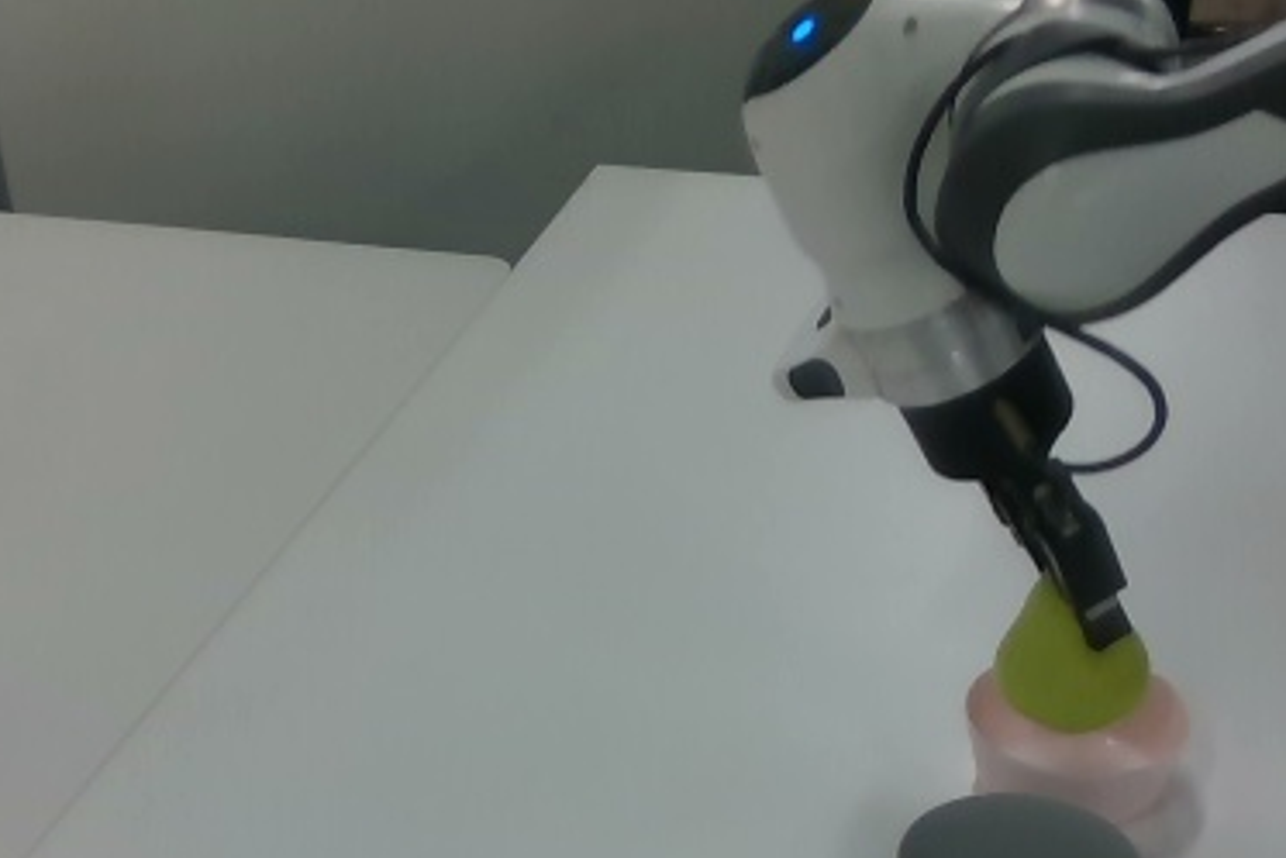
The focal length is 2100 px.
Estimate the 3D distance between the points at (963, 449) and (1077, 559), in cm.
7.5
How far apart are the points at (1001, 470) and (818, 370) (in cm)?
9.8
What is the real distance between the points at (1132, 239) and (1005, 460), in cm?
19.4
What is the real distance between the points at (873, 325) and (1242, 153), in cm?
19.9
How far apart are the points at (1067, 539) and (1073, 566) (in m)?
0.017
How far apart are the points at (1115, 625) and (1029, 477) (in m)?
0.104
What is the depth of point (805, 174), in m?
0.904
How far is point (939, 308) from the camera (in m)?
0.933
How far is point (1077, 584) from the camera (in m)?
1.002
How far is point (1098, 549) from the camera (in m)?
0.989
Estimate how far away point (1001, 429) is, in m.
0.979
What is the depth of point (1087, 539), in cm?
98.3
